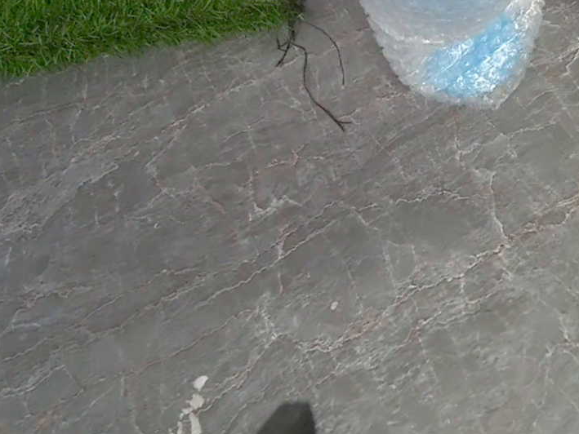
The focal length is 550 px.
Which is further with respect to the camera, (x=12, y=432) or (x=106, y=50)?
(x=106, y=50)

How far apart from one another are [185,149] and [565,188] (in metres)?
0.258

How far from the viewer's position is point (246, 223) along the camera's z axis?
1.255 ft

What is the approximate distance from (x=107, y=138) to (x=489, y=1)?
0.307 metres

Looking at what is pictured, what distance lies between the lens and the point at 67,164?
1.482 ft

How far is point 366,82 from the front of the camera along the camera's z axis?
372 millimetres

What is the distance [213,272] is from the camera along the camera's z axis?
384 millimetres

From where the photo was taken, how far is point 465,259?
31.8 centimetres

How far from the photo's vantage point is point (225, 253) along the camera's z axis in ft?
1.257

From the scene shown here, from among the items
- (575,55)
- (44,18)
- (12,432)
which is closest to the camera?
(575,55)

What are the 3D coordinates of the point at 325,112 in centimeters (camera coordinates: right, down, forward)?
(2.6, -6.7, 37.9)

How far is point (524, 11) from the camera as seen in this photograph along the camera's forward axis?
0.988 feet

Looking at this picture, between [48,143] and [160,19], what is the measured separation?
119 millimetres

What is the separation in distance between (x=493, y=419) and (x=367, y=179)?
15.0 centimetres

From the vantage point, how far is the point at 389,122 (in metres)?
0.358

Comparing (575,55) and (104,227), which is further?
(104,227)

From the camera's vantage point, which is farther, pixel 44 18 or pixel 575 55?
pixel 44 18

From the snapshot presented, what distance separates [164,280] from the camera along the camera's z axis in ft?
1.301

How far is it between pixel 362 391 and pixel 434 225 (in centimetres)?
9.6

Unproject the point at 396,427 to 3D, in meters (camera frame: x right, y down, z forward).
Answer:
(0.061, 0.106, 0.315)

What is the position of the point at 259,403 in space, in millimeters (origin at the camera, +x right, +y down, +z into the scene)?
(-11, 96, 351)

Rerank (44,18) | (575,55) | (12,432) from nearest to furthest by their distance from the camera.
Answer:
(575,55) → (12,432) → (44,18)
